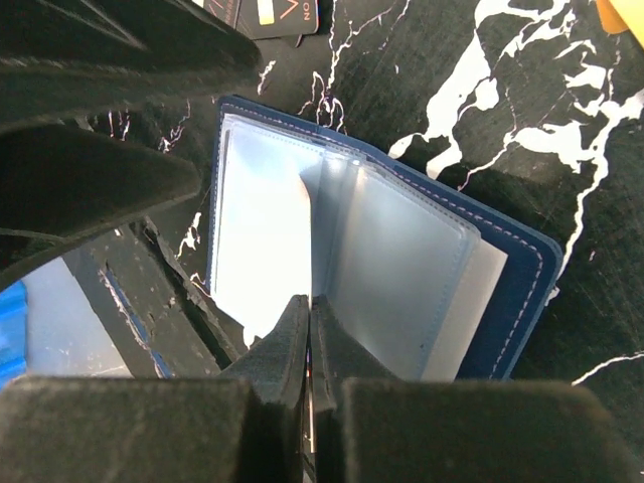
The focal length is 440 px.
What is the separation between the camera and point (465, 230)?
0.418ft

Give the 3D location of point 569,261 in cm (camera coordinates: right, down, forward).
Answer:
(7.0, 0.6, 12.4)

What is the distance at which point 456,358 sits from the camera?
0.141 m

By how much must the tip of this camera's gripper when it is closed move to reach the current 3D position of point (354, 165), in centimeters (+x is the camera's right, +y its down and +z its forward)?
(1.5, -4.7, 0.2)

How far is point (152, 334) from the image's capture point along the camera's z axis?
31.4 cm

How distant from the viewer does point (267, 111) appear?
179 mm

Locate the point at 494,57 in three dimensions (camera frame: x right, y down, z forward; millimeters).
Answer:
(48, -52, 123)

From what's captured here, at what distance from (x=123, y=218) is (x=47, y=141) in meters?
0.040

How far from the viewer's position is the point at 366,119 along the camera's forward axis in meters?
0.154

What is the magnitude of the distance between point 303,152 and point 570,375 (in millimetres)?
115

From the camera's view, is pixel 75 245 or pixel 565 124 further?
pixel 75 245

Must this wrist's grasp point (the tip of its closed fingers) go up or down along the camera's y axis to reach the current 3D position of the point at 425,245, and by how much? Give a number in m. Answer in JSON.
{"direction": "up", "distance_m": 0.019}

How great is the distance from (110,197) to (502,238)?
0.443 feet

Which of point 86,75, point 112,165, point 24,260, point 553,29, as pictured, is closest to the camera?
point 86,75

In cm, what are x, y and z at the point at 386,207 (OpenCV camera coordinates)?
(2.1, -1.1, 14.3)

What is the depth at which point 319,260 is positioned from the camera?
0.536 ft

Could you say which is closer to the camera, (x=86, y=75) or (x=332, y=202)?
(x=86, y=75)

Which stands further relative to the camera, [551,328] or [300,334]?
[551,328]

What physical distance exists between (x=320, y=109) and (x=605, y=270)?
108 millimetres

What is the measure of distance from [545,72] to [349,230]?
0.075m

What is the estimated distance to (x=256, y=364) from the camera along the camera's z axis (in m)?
0.084

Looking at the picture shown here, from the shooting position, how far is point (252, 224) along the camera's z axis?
7.50 inches

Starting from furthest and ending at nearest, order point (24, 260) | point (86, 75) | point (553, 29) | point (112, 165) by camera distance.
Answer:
point (112, 165) → point (24, 260) → point (553, 29) → point (86, 75)

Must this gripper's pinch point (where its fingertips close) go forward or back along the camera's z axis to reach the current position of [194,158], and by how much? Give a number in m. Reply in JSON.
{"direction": "forward", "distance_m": 0.076}

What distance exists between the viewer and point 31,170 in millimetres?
150

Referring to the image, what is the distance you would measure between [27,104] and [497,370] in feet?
0.467

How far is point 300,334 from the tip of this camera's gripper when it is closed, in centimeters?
4.5
